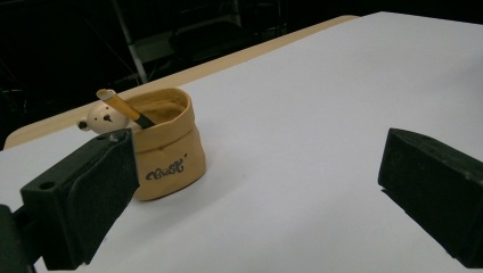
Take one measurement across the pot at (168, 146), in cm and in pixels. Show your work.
Physical size ≈ 9.9 cm
Opposite edges: (162, 88), (171, 193)
Size in pixels = √((171 − 162)² + (193 − 88)²) = 105 px
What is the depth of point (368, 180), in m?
0.22
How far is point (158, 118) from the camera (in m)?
0.25
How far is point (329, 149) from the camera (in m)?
0.26
